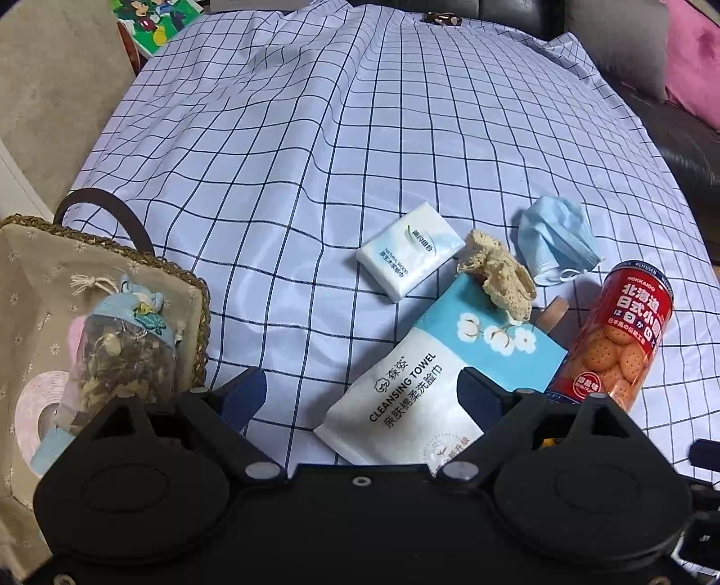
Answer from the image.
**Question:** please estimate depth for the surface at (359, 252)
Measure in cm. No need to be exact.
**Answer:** 26

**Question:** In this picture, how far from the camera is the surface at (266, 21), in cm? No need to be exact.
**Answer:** 44

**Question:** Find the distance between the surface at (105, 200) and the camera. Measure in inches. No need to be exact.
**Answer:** 6

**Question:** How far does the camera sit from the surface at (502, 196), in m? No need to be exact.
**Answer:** 0.30

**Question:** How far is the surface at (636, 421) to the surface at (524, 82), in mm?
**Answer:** 502

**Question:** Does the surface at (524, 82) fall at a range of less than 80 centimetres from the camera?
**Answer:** Yep

